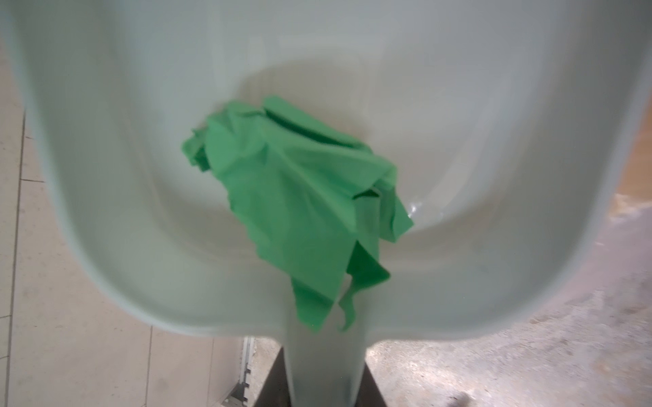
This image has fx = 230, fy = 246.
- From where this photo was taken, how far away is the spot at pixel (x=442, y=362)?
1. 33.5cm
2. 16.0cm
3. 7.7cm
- 1. 33.5cm
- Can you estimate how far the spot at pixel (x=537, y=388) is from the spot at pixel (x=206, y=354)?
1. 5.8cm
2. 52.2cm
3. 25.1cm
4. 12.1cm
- 2. 52.2cm
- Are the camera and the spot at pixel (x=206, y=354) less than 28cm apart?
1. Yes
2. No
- 2. No
